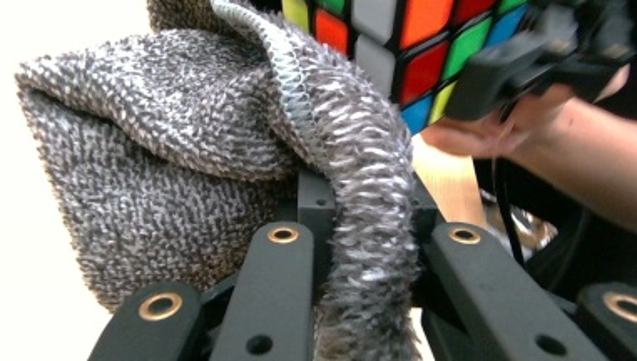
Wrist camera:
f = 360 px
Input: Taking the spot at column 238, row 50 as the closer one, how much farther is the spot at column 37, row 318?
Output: approximately 3.5 cm
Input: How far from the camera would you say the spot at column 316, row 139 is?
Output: approximately 8.7 cm
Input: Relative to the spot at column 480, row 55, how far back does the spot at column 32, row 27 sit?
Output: approximately 19.5 cm
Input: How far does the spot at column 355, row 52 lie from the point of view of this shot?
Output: approximately 9.3 cm
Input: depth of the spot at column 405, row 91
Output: approximately 9.7 cm
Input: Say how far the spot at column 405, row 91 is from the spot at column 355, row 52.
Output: approximately 1.7 cm
